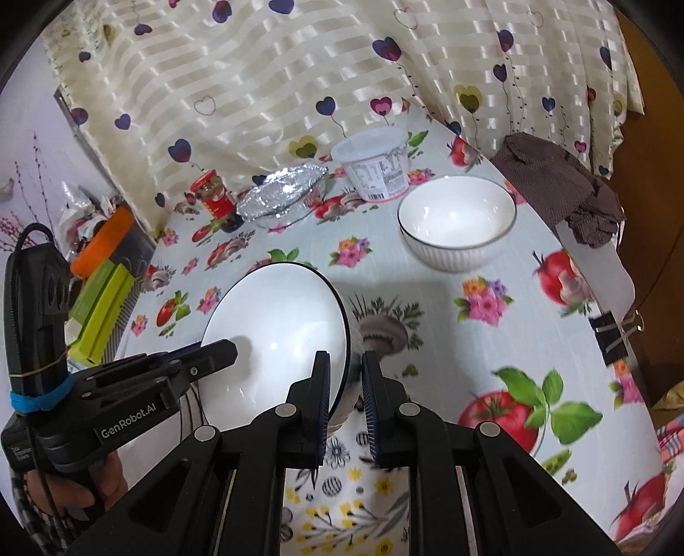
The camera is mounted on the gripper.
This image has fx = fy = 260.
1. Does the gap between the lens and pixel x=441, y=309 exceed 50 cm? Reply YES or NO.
NO
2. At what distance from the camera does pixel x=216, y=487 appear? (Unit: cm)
Close to 5.2 cm.
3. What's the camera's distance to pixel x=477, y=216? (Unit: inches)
Approximately 10.2 in.
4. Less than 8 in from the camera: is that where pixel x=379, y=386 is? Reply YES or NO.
YES
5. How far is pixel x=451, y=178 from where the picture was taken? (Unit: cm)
Maybe 25.6 cm.
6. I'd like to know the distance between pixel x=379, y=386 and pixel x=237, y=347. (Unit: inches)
I get 4.7 in.
